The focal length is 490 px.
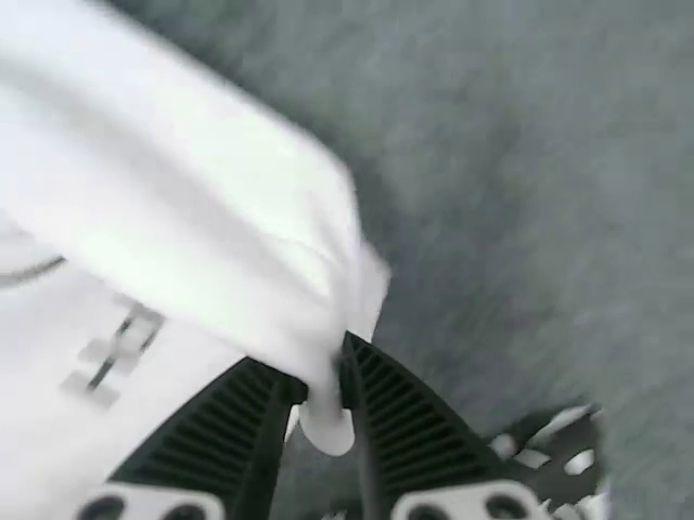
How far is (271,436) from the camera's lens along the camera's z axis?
9.9 centimetres

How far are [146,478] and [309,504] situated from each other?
0.147m

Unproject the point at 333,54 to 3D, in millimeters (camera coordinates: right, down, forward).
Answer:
(-10, -86, 205)

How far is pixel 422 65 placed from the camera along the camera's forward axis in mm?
220

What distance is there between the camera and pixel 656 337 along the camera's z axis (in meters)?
0.273

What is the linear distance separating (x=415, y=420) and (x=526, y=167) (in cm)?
17.8

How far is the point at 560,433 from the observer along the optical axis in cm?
23.3

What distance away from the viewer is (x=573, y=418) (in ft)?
0.784

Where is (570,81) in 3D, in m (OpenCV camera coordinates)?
(0.108, -0.091, 0.249)

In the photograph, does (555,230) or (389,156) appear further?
(555,230)

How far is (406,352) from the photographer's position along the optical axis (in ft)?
0.721

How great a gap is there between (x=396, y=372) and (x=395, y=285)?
10.7cm

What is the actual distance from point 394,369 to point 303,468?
0.388ft

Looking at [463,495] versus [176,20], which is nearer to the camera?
[463,495]

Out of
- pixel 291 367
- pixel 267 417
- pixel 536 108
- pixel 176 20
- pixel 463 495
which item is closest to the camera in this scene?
pixel 463 495

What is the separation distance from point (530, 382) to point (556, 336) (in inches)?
1.08

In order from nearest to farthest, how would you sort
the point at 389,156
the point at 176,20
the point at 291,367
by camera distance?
the point at 291,367
the point at 176,20
the point at 389,156

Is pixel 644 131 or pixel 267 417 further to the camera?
pixel 644 131

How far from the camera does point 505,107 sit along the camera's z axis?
0.235m

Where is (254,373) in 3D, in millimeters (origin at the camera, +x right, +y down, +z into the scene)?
(-23, 25, 110)

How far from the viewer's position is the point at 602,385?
0.854 ft

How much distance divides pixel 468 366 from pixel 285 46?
163mm

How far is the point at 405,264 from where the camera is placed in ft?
0.714
